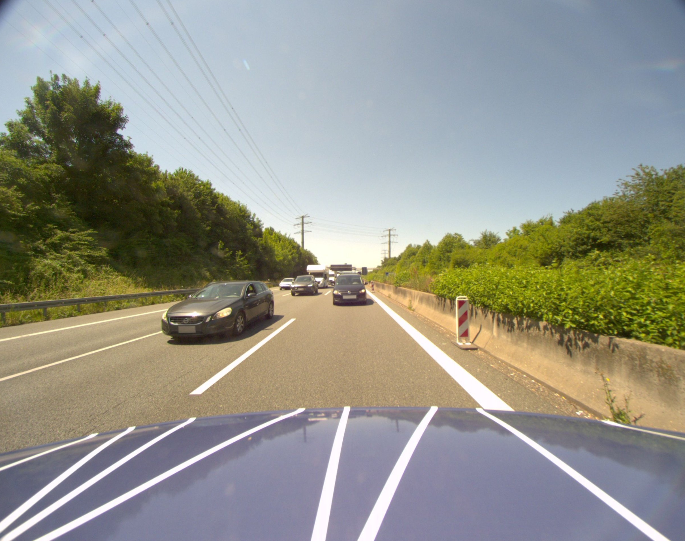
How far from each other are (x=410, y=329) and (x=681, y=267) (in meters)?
26.8

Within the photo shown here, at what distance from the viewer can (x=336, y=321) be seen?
923 centimetres

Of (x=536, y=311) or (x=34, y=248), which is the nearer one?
(x=536, y=311)

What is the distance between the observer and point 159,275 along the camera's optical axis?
958 inches

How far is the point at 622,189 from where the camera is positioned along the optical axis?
2649 cm

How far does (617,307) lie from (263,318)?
837 centimetres

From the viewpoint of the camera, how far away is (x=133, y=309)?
14.9 m

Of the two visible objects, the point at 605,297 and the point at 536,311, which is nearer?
the point at 605,297

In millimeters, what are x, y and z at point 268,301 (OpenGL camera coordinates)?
(-2649, -1124, -9294)

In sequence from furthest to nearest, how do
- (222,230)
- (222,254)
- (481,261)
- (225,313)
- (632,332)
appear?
(481,261) > (222,230) > (222,254) > (225,313) > (632,332)

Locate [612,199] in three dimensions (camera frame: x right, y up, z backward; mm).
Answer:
(28141, 7391, -26539)

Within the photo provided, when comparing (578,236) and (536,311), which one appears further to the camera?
(578,236)

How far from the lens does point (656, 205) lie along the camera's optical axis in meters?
23.7

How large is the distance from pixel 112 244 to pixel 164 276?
4.50 meters

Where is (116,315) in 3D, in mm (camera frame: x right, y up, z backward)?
(-10857, -2199, -12547)

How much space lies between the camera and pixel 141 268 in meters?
23.3

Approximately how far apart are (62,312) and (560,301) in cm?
1788

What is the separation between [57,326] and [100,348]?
6177mm

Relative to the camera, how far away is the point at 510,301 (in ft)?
13.8

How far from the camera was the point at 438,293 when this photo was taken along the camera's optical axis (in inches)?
304

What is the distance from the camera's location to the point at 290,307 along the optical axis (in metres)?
13.8

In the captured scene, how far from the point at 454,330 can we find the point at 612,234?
32.7 metres

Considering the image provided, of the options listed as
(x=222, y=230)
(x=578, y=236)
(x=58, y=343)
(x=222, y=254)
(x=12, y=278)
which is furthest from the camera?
(x=222, y=230)
